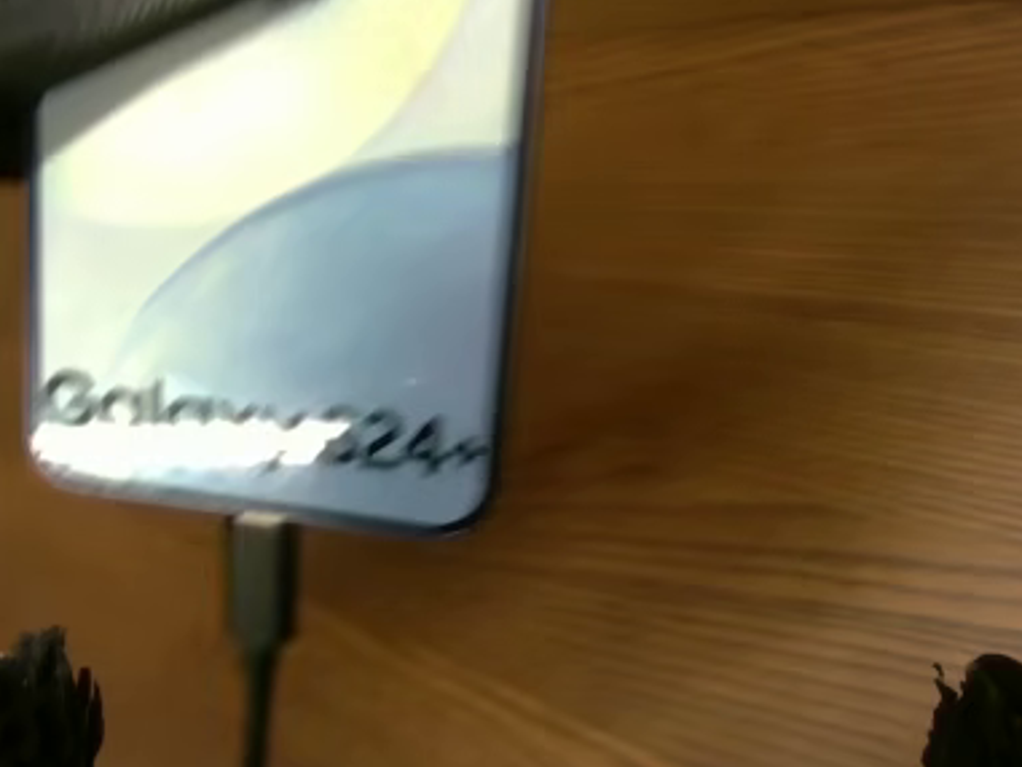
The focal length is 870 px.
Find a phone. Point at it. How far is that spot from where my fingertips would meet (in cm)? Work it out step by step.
Where the fingertips would meet: at (534, 696), depth ≈ 9.5 cm
Phone: at (280, 178), depth ≈ 12.0 cm
Forward = object depth - fingertip depth = 12.0 - 9.5 = 2.5 cm
Right of the fingertips ≈ -3.5 cm
Down from the fingertips ≈ -6.2 cm
Straight-line distance = √(forward² + right² + down²) = √(2.5² + (-3.5)² + (-6.2)²) = 7.5 cm
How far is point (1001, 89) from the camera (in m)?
0.393
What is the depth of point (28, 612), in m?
0.597
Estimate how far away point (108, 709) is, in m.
0.523
